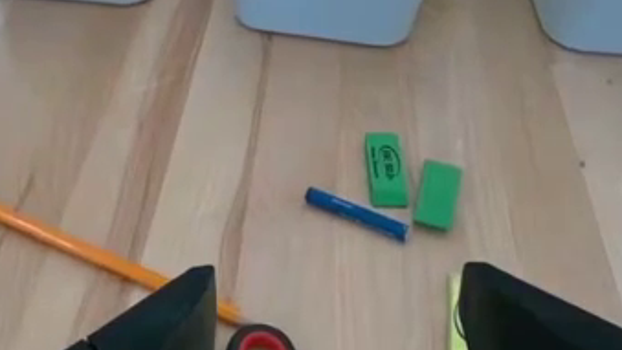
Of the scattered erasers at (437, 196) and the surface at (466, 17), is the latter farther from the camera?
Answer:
yes
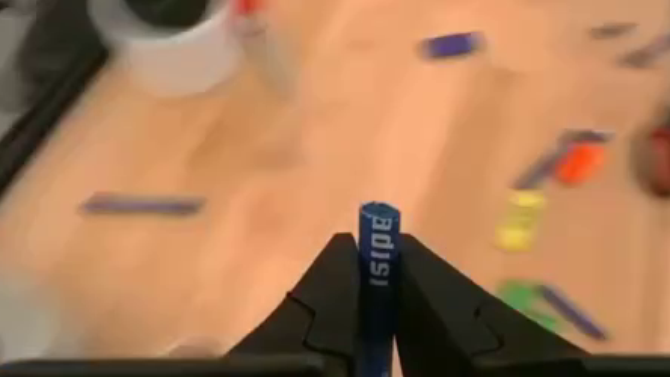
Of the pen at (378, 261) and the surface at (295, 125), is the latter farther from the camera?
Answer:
yes
